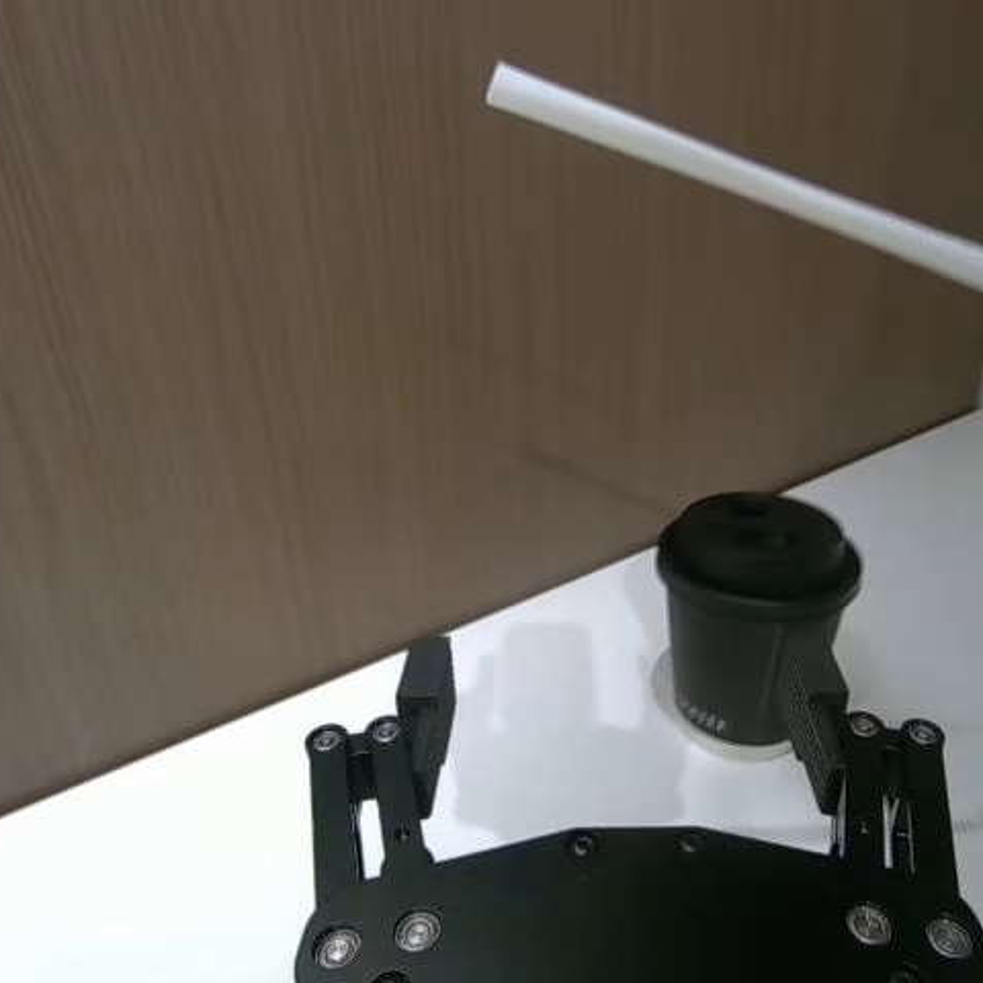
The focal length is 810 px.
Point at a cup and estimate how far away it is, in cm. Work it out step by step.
Pixel: (756, 646)
Endpoints: (759, 494), (759, 746)
Size in pixels = 746 - 494 = 252 px
Real size ≈ 10.9 cm
Distance = focal length · real size / size in pixels = 810 · 10.9 / 252 = 35.0 cm
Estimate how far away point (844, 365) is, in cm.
58.2
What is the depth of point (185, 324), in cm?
31.6
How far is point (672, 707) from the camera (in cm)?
37.7
